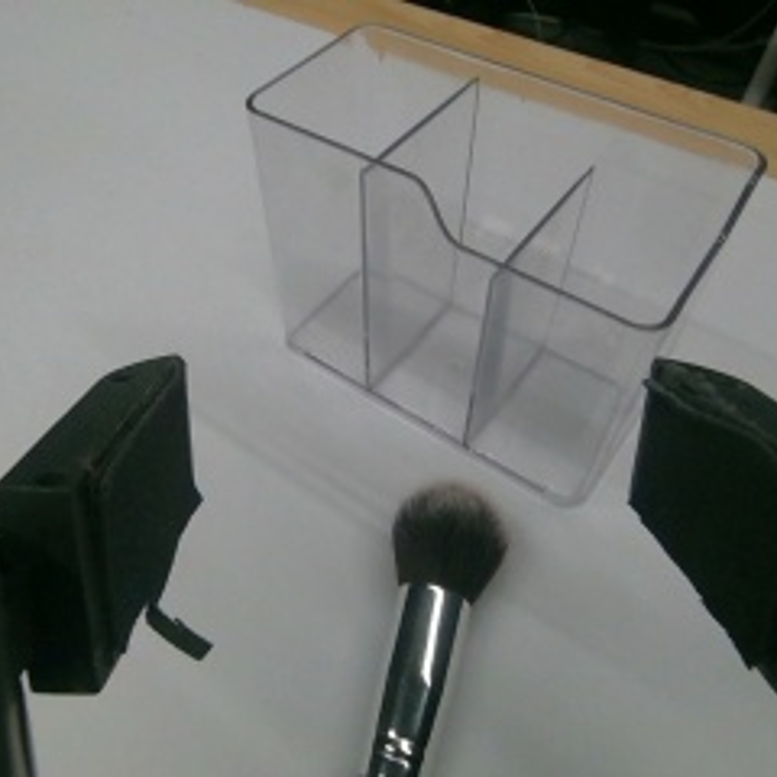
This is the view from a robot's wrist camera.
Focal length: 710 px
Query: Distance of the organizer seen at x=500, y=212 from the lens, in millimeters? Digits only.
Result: 239
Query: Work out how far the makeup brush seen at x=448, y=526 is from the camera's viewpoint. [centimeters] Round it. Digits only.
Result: 20
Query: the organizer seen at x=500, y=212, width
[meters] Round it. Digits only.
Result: 0.12
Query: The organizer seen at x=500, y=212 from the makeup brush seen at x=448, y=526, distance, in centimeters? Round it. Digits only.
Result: 11
